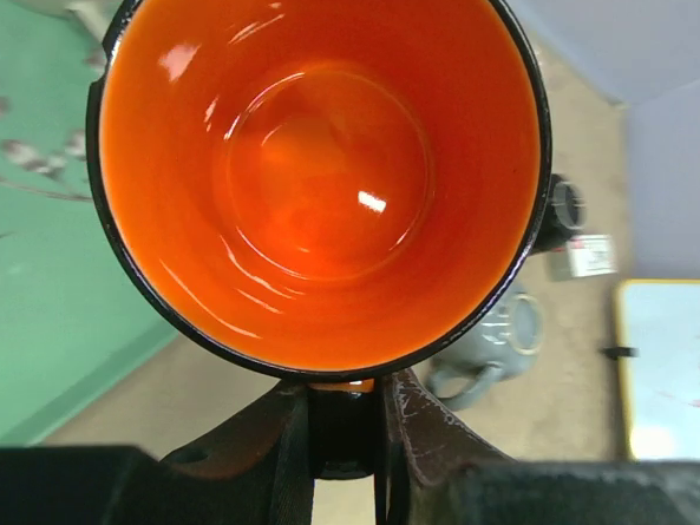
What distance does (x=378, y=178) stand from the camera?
136 millimetres

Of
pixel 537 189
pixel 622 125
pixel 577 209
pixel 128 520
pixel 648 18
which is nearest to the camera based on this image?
pixel 128 520

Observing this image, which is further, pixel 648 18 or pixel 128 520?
pixel 648 18

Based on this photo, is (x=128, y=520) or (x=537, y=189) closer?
(x=128, y=520)

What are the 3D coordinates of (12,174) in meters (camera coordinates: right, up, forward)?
(-0.182, 0.048, 0.285)

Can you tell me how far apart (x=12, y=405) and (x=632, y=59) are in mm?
914

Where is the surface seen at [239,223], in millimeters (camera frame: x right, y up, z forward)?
(-28, 10, 131)

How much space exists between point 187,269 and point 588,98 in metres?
0.859

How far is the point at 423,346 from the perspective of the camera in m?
0.103

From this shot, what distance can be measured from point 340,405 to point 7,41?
0.996ft

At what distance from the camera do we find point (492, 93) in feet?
0.342

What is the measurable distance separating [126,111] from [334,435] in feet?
0.260

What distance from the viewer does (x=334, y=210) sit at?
0.450 feet

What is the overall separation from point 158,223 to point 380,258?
5.7cm

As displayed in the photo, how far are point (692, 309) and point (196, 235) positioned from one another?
2.490 feet

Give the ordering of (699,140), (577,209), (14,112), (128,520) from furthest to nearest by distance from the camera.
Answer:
(699,140) > (577,209) > (14,112) > (128,520)

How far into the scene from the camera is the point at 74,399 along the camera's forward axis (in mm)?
280

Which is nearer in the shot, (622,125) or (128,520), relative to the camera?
(128,520)

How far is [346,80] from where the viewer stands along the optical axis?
13.0 cm

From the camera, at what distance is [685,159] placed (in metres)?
0.827

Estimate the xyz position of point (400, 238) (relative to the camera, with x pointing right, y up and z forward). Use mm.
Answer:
(14, 6, 138)

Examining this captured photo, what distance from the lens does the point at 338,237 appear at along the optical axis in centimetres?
13.8

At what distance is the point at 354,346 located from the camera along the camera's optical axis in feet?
0.360
